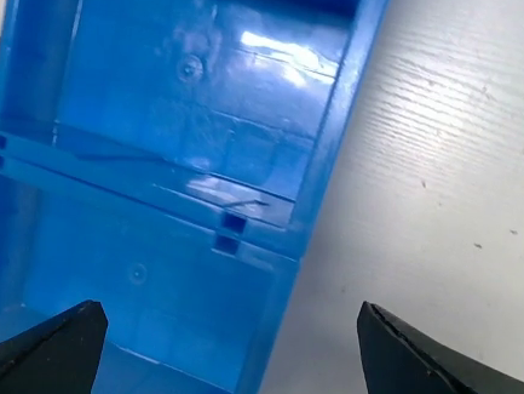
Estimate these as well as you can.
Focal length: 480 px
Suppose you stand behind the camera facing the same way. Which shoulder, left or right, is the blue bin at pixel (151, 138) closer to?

Left

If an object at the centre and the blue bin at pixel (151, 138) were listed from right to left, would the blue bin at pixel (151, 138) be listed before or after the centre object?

After

